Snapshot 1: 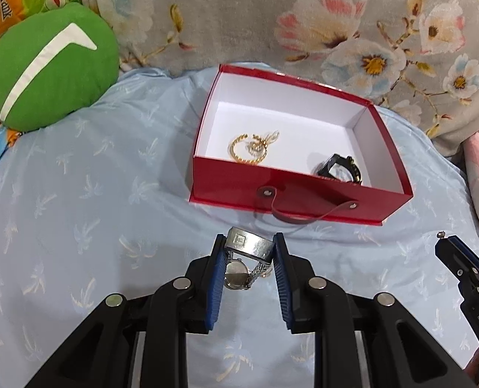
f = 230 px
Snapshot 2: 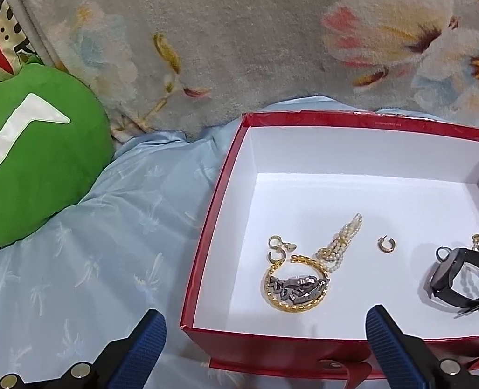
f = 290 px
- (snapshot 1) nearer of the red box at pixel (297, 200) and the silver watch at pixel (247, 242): The silver watch.
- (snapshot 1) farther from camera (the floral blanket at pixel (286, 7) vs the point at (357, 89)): The point at (357, 89).
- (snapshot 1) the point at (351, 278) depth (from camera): 11.1in.
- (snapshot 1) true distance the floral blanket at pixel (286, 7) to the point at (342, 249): 18.2in.
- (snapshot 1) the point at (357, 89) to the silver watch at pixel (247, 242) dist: 22.6in.
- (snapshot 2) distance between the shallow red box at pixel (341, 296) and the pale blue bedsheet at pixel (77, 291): 11.4in.
